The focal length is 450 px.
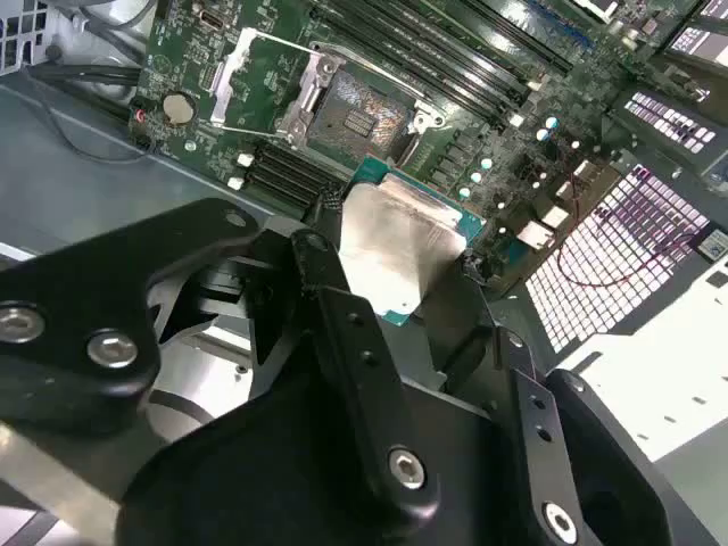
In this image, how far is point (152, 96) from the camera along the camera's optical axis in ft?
1.001

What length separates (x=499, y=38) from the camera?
0.906 ft

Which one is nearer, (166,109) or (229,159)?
(166,109)

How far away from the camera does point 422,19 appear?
0.272 meters

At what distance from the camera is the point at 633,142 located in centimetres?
29.2

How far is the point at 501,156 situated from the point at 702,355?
0.310 metres

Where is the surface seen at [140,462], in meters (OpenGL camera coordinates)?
(-0.029, -0.025, -0.058)

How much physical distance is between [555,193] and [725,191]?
0.117 metres

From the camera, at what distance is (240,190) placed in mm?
343

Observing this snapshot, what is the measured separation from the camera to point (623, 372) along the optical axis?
467mm

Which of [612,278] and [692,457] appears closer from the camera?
[612,278]

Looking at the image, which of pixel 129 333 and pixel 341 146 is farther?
pixel 341 146

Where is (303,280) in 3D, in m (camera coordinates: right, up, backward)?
(-0.012, -0.002, -0.096)

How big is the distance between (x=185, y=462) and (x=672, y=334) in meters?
0.494

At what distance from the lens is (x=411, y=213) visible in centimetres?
14.5

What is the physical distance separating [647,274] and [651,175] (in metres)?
0.069

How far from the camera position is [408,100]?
301mm

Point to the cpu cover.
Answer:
(256, 74)
